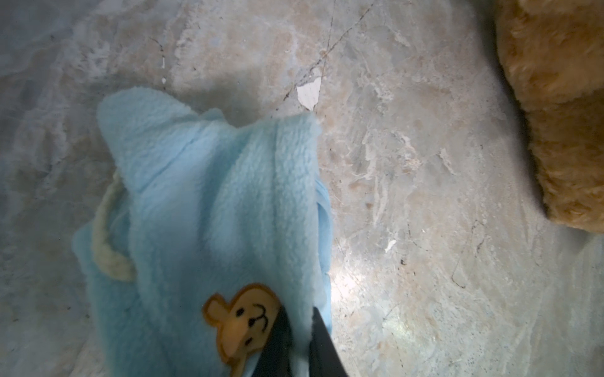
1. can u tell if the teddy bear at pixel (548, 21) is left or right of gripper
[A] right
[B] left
A
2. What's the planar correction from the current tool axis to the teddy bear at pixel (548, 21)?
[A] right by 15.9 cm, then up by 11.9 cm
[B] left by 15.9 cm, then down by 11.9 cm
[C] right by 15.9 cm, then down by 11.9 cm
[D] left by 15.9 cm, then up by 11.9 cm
A
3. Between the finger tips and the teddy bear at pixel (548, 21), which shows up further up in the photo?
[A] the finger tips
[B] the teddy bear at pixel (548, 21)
B
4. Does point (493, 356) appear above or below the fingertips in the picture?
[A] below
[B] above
A
